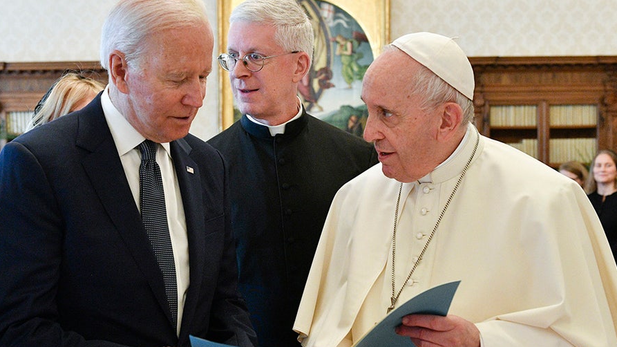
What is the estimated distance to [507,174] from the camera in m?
2.26

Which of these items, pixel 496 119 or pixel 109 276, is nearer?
pixel 109 276

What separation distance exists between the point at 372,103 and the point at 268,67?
0.77 meters

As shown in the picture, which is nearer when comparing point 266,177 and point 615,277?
point 615,277

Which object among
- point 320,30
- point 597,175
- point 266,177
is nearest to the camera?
point 266,177

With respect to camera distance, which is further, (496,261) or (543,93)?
(543,93)

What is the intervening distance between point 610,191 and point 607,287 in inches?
202

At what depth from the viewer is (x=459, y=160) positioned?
231 centimetres

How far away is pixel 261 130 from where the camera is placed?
308 cm

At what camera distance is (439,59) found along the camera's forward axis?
7.07 ft

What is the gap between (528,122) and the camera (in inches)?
396

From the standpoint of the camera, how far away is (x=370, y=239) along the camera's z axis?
236 centimetres

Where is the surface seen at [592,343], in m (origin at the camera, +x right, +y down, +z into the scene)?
(0.72, 0.43, 2.01)

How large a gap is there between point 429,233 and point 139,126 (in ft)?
2.89

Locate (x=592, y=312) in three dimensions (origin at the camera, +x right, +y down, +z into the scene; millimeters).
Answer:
(731, 358, 2052)

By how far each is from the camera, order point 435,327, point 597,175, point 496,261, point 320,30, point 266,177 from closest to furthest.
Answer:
point 435,327, point 496,261, point 266,177, point 597,175, point 320,30

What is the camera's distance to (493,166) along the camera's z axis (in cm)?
231

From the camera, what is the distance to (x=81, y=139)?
1.96 meters

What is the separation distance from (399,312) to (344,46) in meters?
8.54

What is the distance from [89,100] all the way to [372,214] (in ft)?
3.83

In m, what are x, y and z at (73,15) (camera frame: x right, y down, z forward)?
(-3.00, -2.02, 10.19)

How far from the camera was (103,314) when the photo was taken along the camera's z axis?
75.1 inches

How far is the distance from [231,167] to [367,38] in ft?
23.5
